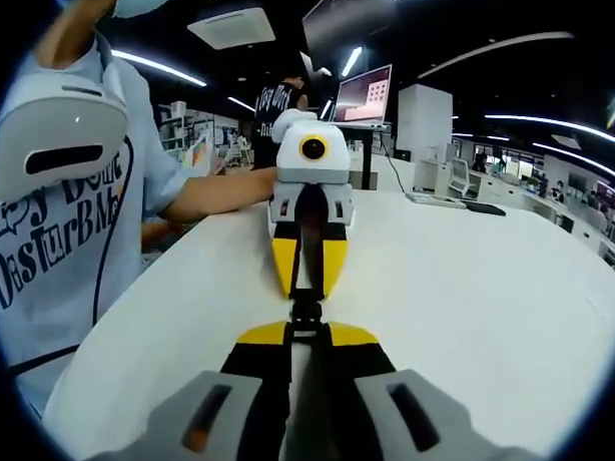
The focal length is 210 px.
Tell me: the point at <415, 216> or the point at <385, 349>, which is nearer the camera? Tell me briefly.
Looks like the point at <385, 349>.

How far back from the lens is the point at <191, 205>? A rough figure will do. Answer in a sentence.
The camera is 0.31 meters from the point at <191, 205>.

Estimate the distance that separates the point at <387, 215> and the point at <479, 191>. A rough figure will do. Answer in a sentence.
They're about 2.78 meters apart.

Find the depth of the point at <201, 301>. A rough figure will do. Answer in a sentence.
I'd say 0.15 meters.

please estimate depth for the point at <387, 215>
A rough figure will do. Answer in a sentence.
The camera is 0.34 meters from the point at <387, 215>.

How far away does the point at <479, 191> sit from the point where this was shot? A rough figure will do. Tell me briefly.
Around 2.06 meters.

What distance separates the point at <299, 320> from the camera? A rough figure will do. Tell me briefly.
Maybe 0.13 meters.

